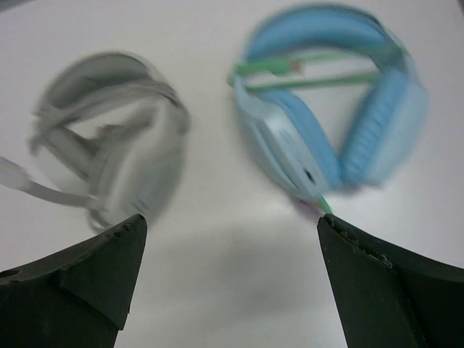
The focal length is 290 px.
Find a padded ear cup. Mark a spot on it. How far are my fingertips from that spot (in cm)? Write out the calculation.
Where the fingertips would meet: pixel (231, 220), depth ≈ 14.9 cm
Padded ear cup: pixel (375, 115), depth ≈ 24.3 cm
Ahead = object depth - fingertip depth = 24.3 - 14.9 = 9.4 cm
Right of the fingertips ≈ 12.3 cm
Down from the fingertips ≈ -7.5 cm
Straight-line distance = √(ahead² + right² + down²) = √(9.4² + 12.3² + (-7.5)²) = 17.2 cm
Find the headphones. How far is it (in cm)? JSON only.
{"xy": [292, 148], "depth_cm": 25.3}
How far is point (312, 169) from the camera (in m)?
0.252
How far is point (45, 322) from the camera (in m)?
0.069
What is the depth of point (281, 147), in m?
0.257
